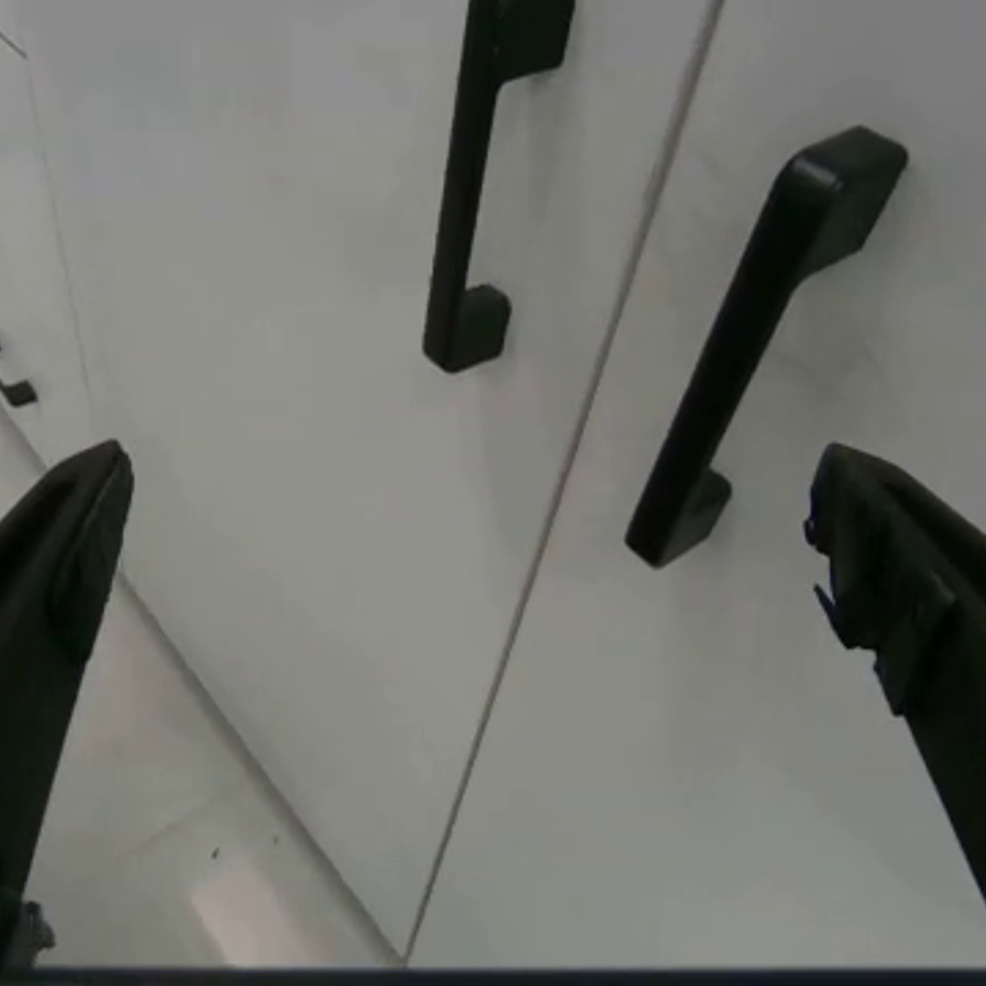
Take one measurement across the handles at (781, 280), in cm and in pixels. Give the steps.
Physical size ≈ 9.3 cm
Edge pixels: (636, 551), (864, 129)
Size in the image = √((864 − 636)² + (551 − 129)²) = 480 px
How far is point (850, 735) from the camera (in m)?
0.20
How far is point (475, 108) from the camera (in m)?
0.19
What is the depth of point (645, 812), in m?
0.28
